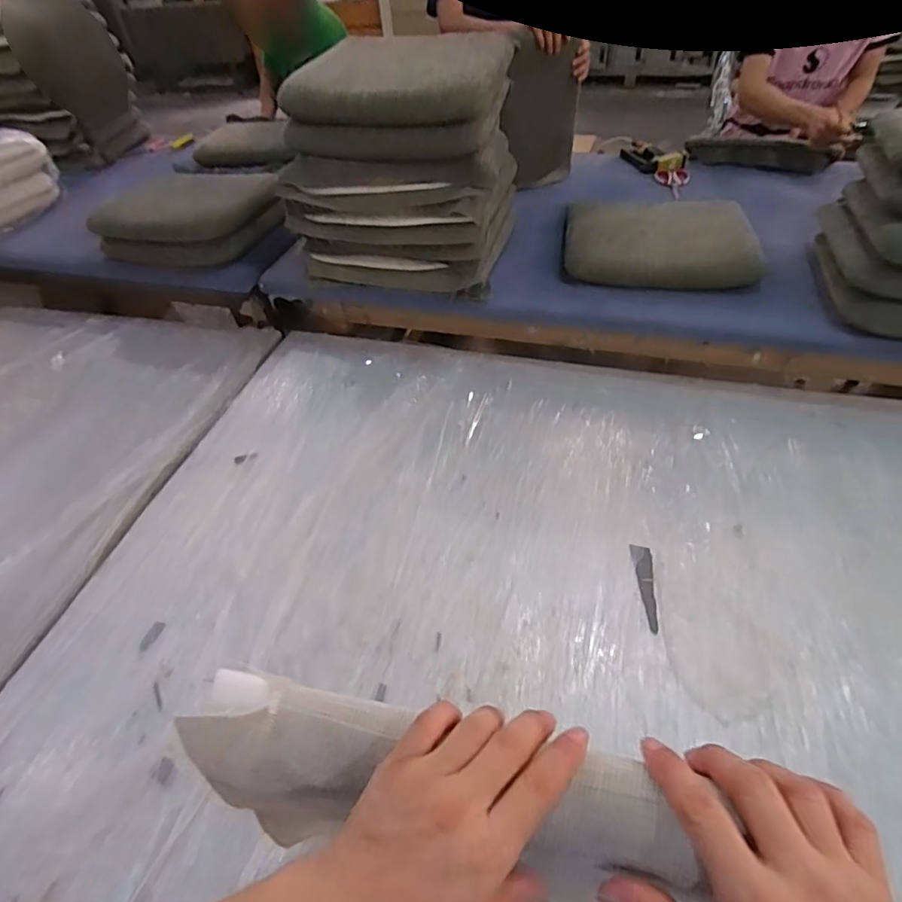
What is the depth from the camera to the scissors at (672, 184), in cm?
164.6
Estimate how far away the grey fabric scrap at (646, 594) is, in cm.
89.6
